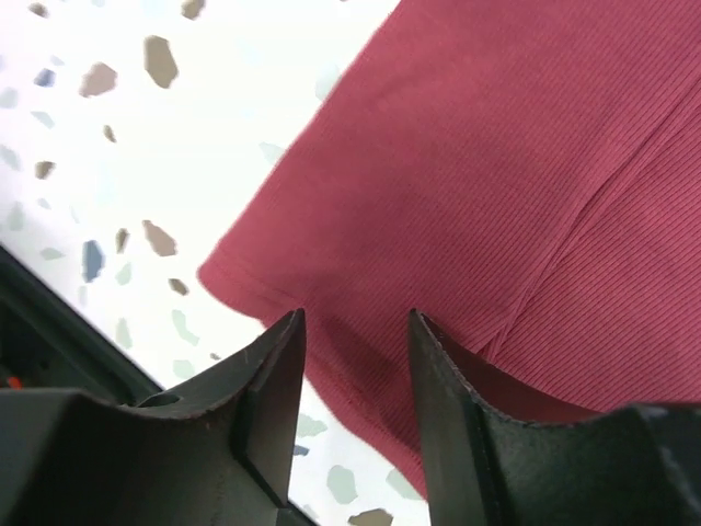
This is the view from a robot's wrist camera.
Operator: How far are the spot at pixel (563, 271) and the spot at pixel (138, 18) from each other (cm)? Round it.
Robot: Roughly 19 centimeters in a straight line.
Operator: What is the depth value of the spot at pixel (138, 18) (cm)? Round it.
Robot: Approximately 17 centimeters.
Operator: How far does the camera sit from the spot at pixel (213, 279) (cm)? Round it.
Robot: 17 centimeters or so.
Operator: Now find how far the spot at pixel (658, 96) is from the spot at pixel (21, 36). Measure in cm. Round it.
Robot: Roughly 25 centimeters.
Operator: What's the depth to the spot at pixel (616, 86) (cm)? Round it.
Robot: Looks like 12 centimeters.
